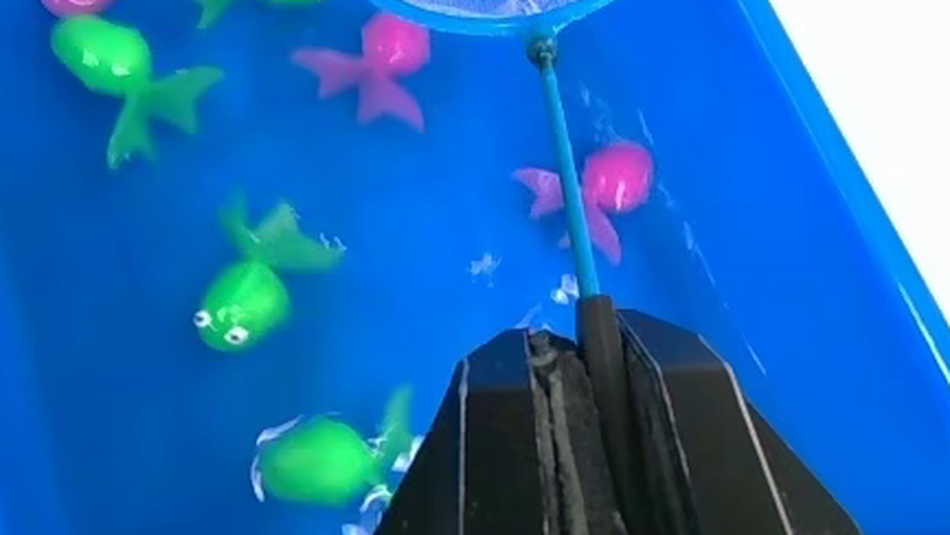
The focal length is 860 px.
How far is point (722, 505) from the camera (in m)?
0.062
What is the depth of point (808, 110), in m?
0.201
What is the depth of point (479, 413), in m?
0.072
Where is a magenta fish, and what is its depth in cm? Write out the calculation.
Location: (393, 44)
Endpoints: (290, 55), (414, 73)
Size in pixels = √((414 - 290)² + (73 - 55)²) = 125 px
Actual size ≈ 3.3 cm
Depth = focal length · actual size / size in pixels = 860 · 3.3 / 125 = 22.7 cm
